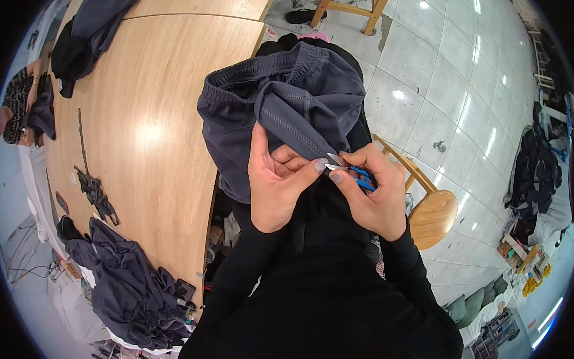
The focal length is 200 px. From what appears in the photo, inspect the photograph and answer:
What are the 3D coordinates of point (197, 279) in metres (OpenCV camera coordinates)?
(-0.301, 0.336, 0.545)

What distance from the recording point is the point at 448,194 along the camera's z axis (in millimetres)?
581

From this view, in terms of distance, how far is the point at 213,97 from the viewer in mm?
265

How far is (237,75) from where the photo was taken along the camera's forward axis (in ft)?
0.945

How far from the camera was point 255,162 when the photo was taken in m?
0.252

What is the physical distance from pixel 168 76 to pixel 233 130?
204mm

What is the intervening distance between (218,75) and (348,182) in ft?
0.832

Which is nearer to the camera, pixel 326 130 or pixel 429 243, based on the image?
pixel 326 130

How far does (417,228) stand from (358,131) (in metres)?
0.534

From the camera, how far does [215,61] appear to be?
0.971 ft

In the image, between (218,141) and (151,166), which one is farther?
(151,166)

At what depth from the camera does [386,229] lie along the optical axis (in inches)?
9.27

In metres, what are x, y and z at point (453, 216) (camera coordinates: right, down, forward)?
(0.735, 0.161, 0.611)

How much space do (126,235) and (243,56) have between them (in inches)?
26.64

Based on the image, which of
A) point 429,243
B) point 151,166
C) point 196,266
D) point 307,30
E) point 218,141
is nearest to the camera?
point 218,141

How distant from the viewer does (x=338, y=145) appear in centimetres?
27.7

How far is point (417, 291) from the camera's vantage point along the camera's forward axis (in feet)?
0.935

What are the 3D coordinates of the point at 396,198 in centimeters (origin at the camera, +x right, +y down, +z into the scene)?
(13.7, 2.4, 21.5)

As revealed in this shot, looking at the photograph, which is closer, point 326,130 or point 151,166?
point 326,130

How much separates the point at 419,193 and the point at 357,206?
1.539 meters

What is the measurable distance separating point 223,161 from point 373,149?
0.252 m

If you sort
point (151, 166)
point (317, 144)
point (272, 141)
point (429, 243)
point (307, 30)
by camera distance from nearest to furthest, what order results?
point (317, 144) < point (272, 141) < point (151, 166) < point (429, 243) < point (307, 30)

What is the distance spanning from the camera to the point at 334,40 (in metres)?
0.892
